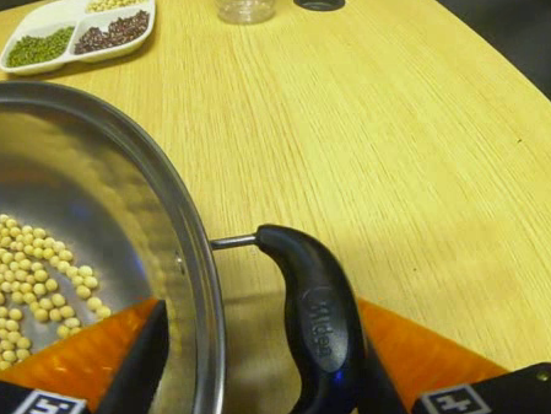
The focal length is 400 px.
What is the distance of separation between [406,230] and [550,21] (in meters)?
0.563

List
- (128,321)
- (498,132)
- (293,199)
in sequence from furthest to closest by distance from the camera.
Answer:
(498,132)
(293,199)
(128,321)

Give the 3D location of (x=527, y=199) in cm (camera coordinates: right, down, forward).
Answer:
(15.5, 0.2, 20.8)

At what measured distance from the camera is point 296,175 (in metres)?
0.221

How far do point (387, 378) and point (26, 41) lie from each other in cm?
42.4

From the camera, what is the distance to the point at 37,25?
32.0 centimetres

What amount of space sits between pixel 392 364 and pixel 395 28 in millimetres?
337

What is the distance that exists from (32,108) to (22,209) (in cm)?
7.2

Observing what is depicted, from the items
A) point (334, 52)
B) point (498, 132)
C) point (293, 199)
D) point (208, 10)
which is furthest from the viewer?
point (208, 10)

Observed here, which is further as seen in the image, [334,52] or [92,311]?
[334,52]

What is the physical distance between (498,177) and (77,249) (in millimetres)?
246

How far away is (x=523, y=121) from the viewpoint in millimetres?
249

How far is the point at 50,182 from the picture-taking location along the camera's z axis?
18.2 cm

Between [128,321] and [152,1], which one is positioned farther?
[152,1]

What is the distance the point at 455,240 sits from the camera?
0.636 feet

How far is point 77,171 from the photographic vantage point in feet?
0.554

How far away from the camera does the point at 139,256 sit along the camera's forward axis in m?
0.164

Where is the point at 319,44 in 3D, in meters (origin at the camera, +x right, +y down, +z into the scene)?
(0.040, -0.154, 0.305)

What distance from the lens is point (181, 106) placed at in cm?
25.8

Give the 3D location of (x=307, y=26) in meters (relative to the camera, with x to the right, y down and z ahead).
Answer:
(0.033, -0.186, 0.326)

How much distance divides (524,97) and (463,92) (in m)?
0.061

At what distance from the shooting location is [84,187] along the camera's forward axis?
0.172 metres

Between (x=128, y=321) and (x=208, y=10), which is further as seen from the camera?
(x=208, y=10)
